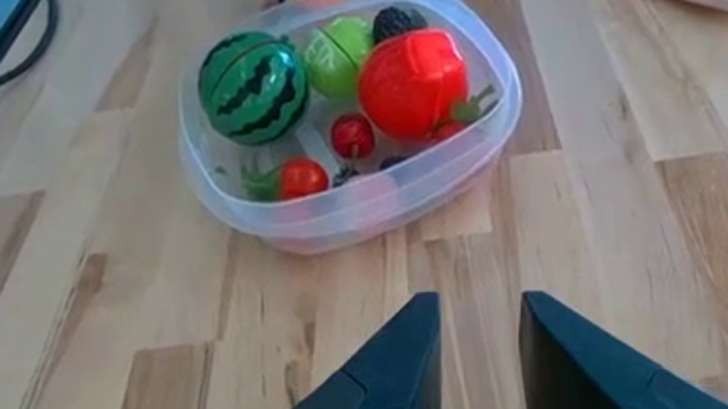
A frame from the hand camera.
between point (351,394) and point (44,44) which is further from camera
point (44,44)
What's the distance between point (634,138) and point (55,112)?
15 in
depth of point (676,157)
12 in
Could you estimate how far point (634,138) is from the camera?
12 in
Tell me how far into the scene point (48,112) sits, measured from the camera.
17 in
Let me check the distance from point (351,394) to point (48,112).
17 in
